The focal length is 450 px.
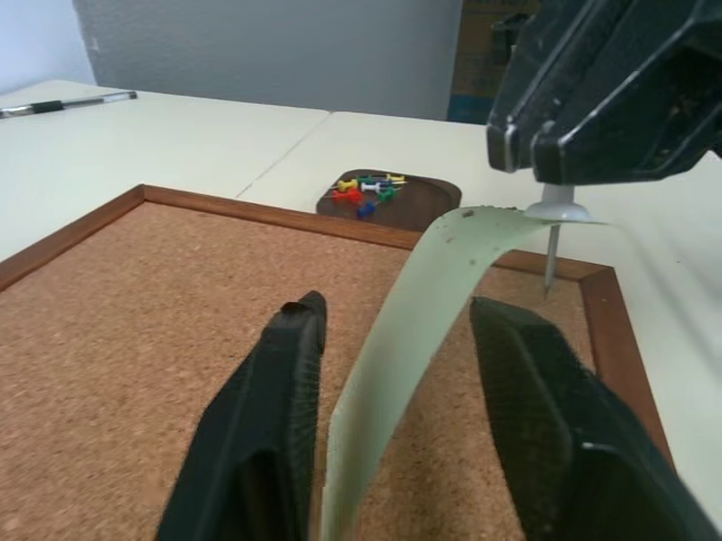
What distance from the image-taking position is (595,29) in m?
0.069

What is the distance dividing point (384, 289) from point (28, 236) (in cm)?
22.0

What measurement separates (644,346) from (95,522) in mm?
216

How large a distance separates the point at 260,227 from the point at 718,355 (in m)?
0.234

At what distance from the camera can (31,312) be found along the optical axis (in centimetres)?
18.9

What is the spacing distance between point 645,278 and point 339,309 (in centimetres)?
17.2

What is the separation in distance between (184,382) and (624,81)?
0.155 m

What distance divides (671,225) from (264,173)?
11.80 inches

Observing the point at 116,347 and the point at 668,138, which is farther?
the point at 116,347

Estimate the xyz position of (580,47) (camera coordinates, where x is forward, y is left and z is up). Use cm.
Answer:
(7.0, -3.5, 3.6)

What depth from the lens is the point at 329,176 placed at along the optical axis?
0.355m

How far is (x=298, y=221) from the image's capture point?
10.23 inches

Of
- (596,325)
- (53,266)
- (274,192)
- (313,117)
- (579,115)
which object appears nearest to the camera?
(579,115)

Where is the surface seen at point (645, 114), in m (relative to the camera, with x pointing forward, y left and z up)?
(0.068, -0.044, 0.025)

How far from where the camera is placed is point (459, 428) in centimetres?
14.8

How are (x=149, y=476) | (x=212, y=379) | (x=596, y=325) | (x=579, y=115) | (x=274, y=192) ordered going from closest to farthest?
(x=579, y=115)
(x=149, y=476)
(x=212, y=379)
(x=596, y=325)
(x=274, y=192)

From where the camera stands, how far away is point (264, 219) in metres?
0.262

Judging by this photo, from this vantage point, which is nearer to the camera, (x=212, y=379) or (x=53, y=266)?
(x=212, y=379)

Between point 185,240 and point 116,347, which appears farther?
point 185,240

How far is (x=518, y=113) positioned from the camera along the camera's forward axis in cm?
7.5

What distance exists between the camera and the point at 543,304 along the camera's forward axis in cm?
20.6

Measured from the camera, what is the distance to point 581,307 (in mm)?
207

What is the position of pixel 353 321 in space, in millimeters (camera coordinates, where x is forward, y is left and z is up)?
(191, 3, -20)
